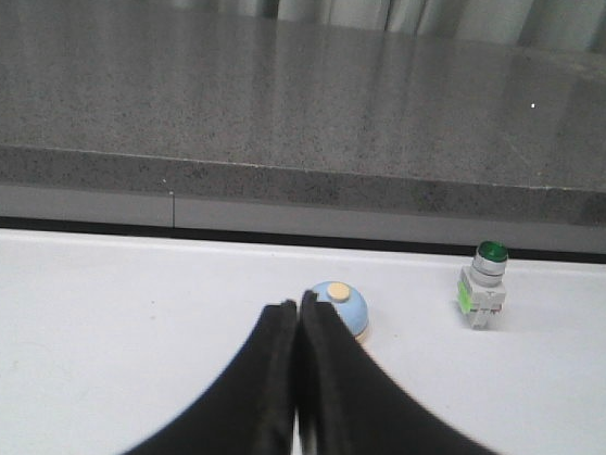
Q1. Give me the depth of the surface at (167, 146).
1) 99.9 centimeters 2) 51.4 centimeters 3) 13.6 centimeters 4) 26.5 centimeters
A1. 2

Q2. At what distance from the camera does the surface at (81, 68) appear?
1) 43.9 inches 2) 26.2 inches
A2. 2

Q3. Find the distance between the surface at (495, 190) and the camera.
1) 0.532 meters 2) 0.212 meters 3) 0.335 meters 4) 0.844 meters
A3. 1

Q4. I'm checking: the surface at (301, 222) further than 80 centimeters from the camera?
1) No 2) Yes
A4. 1

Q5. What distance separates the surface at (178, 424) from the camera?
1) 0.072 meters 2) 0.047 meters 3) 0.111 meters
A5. 1

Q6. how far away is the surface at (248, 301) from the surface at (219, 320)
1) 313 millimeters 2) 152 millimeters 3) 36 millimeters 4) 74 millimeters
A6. 3

